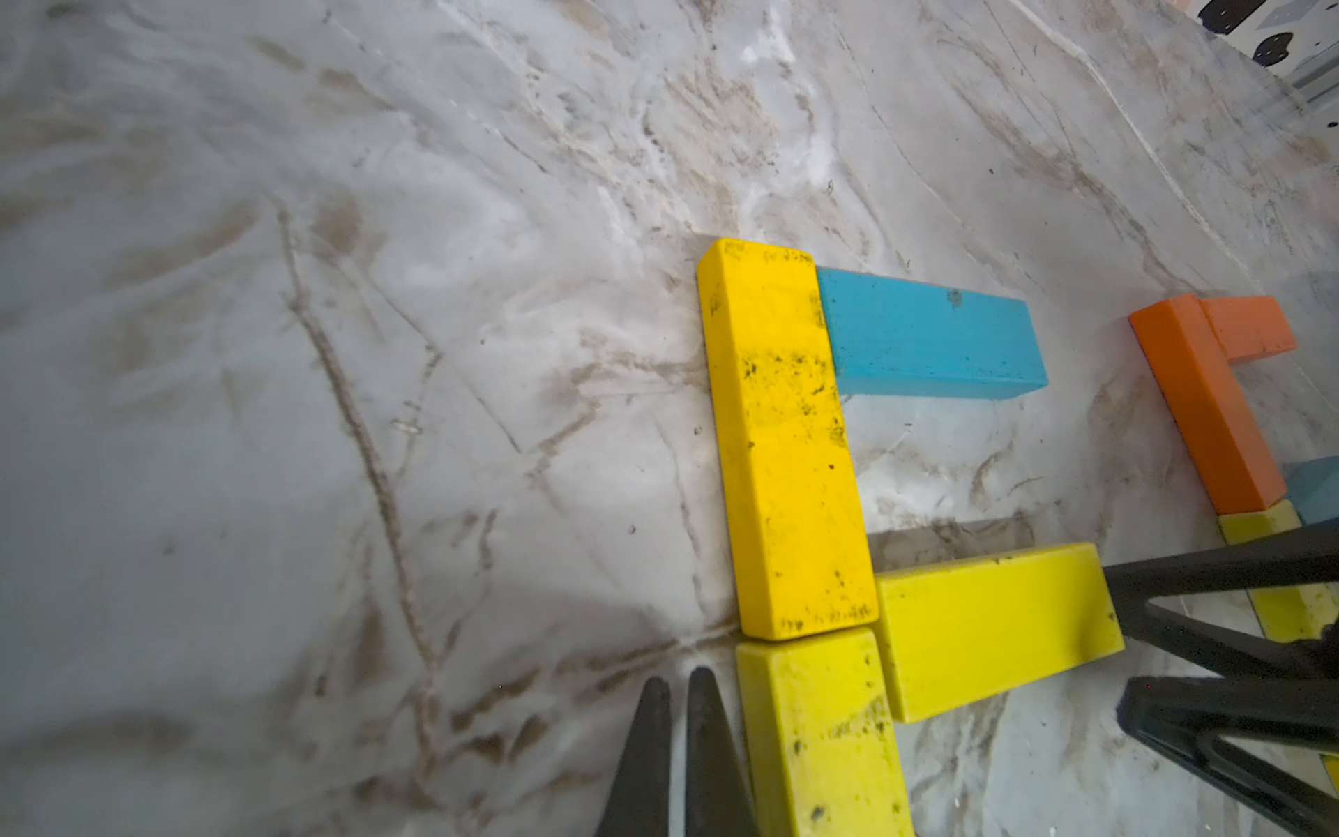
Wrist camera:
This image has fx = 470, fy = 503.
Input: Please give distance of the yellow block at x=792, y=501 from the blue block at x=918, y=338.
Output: About 67 millimetres
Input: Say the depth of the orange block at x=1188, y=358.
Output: About 202 millimetres
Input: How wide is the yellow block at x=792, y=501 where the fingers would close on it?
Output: About 32 millimetres
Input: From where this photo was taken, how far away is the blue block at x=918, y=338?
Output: About 136 millimetres
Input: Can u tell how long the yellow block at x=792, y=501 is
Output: About 89 millimetres
